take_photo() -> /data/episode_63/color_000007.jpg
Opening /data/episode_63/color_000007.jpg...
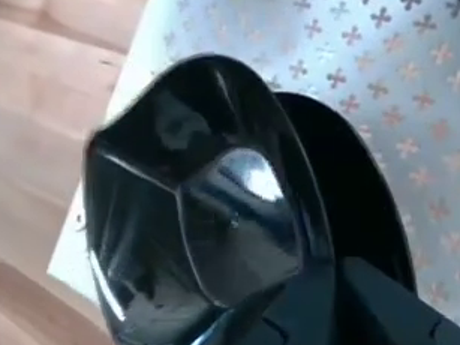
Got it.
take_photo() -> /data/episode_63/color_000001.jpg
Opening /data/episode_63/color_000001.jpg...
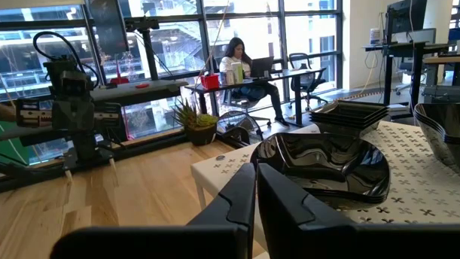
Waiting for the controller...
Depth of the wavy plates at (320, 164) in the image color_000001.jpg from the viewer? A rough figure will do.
18 centimetres
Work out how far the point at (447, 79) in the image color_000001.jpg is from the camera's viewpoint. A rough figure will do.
259 centimetres
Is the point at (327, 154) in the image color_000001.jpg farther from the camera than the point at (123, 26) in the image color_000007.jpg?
no
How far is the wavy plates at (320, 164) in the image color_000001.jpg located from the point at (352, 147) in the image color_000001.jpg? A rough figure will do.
3 centimetres
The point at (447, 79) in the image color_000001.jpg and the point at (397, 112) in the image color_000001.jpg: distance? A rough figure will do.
66 centimetres
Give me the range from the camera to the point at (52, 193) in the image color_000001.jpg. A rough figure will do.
56 centimetres
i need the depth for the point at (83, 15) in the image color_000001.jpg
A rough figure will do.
315 centimetres
